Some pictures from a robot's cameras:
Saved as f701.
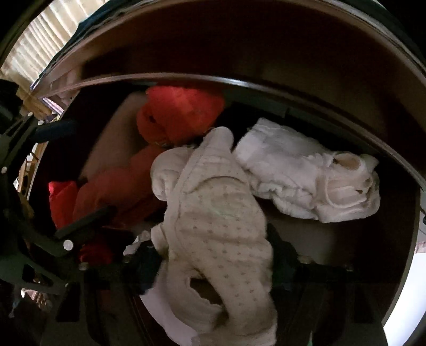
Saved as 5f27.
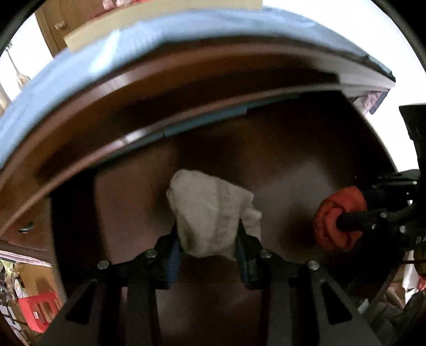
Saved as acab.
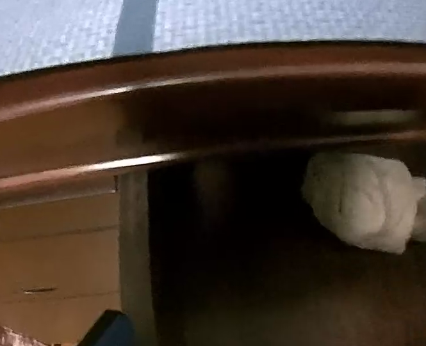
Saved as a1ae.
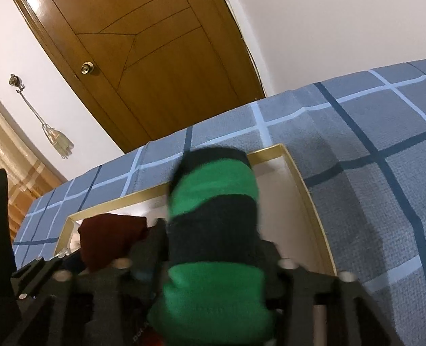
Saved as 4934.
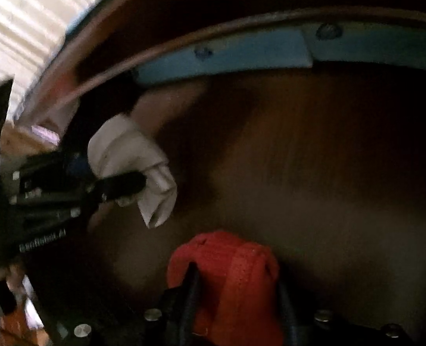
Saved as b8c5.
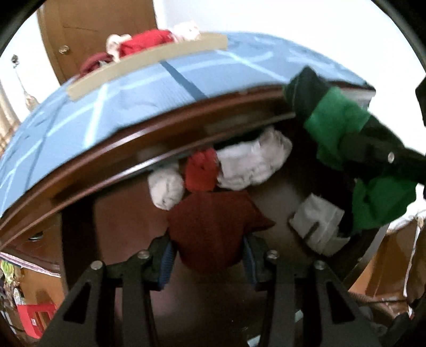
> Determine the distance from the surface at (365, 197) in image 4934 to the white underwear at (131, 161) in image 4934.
16.6 cm
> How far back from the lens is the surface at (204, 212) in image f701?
7.6 cm
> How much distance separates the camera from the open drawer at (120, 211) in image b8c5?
23.1 cm
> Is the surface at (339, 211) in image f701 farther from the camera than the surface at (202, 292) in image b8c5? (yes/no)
no
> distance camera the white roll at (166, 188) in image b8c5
20.9 cm
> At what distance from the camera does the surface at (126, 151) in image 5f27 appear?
18.6 cm
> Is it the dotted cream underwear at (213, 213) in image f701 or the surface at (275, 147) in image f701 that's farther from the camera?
the surface at (275, 147) in image f701
